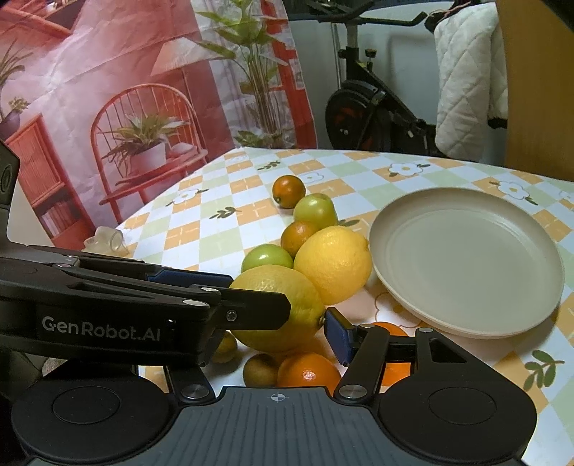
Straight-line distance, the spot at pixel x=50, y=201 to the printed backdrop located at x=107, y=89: 454 mm.
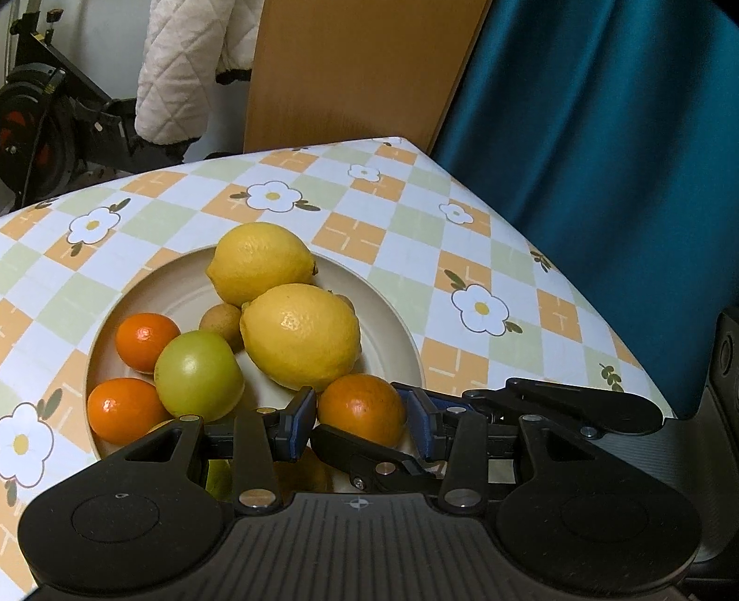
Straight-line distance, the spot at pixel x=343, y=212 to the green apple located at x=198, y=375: 227 mm.
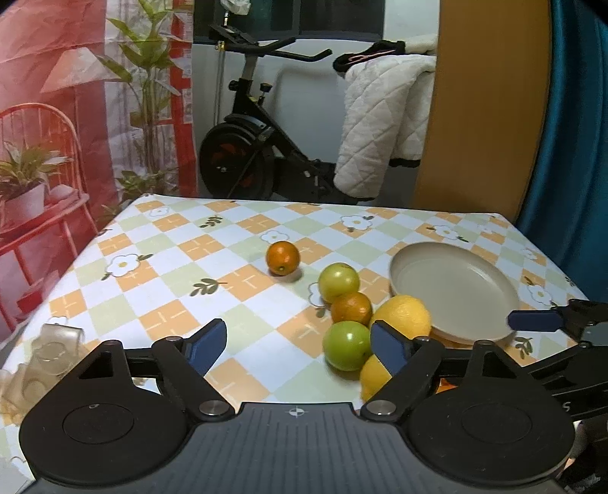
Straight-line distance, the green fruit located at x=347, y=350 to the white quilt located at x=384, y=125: 747 mm.
